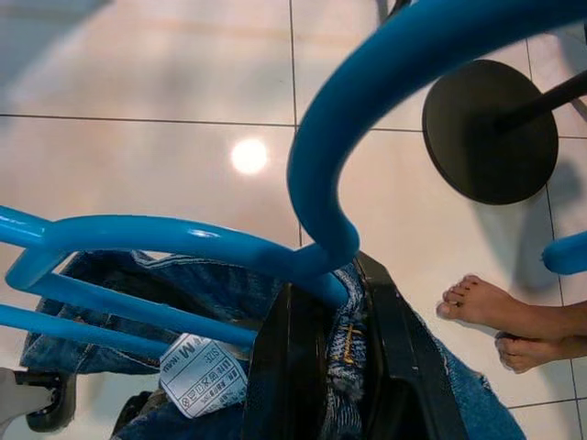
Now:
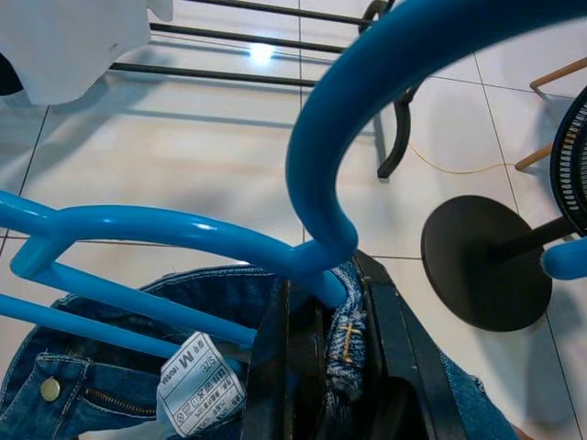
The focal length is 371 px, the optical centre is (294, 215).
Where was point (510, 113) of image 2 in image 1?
out of view
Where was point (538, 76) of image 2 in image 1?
out of view
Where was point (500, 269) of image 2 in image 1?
[504, 141]
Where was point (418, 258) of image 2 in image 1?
[419, 131]
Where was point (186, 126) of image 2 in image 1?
out of view
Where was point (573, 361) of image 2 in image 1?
[566, 232]
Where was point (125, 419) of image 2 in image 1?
moved
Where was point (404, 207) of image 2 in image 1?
hidden
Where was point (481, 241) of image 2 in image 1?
[488, 111]
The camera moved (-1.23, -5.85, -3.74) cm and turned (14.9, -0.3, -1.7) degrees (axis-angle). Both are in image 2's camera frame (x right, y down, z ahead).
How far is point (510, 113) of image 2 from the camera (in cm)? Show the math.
Same point in image 1: out of view, so can't triangulate
Estimated depth: about 101.9 cm
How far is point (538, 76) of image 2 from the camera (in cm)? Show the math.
Same point in image 1: out of view, so can't triangulate
Estimated depth: about 110.6 cm
